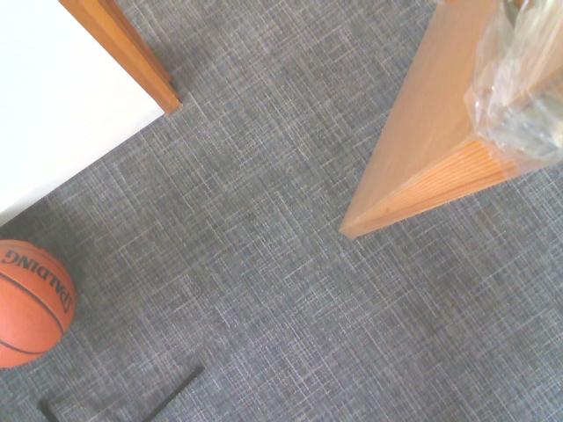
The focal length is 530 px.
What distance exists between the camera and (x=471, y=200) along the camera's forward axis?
1.04 meters

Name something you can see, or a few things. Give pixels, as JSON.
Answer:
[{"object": "basketball", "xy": [31, 303]}]

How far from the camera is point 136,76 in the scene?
0.88 meters
